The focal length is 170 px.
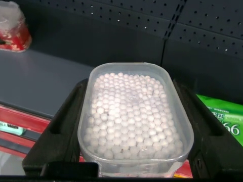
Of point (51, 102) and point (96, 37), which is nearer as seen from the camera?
point (51, 102)

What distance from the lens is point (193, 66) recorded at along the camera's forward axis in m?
0.42

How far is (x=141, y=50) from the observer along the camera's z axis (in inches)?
16.57

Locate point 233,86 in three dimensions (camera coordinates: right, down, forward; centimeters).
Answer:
(27.0, -1.2, 40.5)

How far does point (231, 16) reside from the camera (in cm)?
38.5

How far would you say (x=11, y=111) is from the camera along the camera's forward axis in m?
0.31

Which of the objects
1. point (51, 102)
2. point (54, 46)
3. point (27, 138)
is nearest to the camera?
point (51, 102)

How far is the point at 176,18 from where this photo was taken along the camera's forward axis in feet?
1.37

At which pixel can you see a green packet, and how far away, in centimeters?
[239, 126], 22.2 centimeters

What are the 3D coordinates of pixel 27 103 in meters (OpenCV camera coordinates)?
(-0.177, 0.025, 0.305)

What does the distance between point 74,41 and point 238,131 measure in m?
0.37

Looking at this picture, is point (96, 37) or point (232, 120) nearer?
point (232, 120)

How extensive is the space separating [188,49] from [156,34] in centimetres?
9.6

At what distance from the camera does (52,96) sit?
31.9cm

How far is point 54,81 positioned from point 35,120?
85 mm

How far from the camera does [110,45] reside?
0.41 meters

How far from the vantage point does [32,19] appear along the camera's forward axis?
16.67 inches

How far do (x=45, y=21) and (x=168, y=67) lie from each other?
33.8 centimetres
